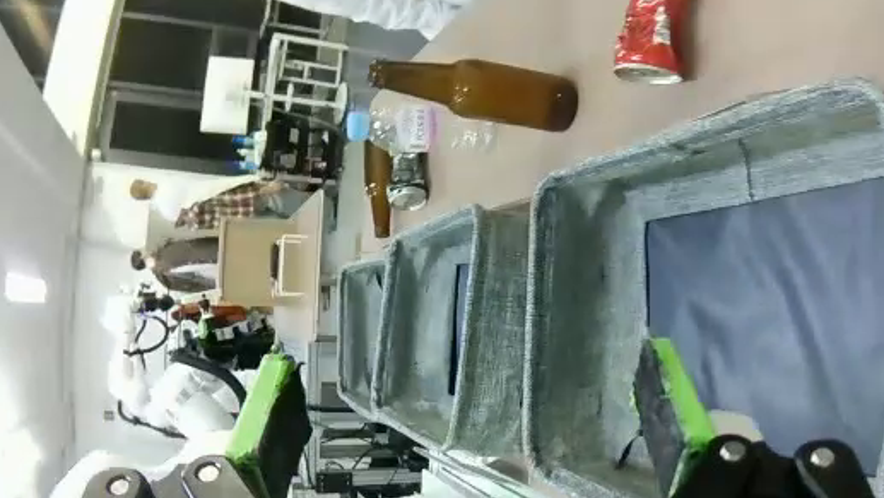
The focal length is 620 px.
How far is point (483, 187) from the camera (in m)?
0.739
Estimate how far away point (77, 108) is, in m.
4.532
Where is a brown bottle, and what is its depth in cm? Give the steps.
Location: (479, 89)
Edge pixels: (468, 117), (478, 60)
Apparent size = sqrt((478 - 468)^2 + (117 - 60)^2) = 58 px
Real size: about 5.1 cm
Distance from the camera = focal length * real size / apparent size = 620 * 5.1 / 58 = 54.5 cm
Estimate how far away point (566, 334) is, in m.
0.450
